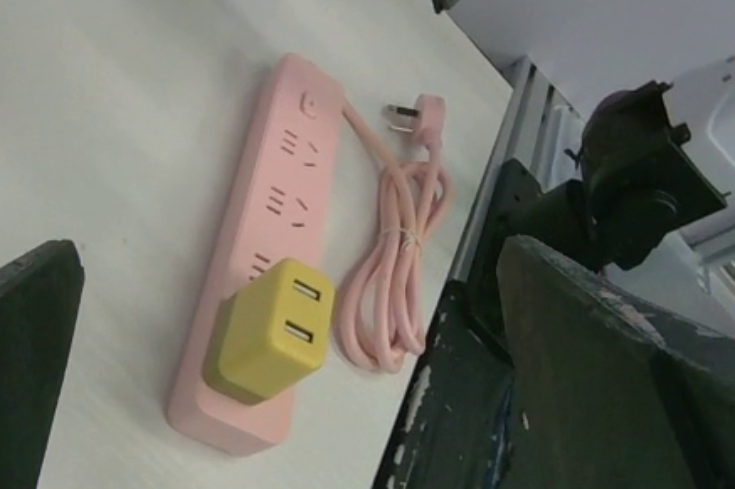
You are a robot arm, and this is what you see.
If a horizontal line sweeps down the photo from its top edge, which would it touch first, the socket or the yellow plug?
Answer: The socket.
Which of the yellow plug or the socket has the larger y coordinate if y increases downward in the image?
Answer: The yellow plug.
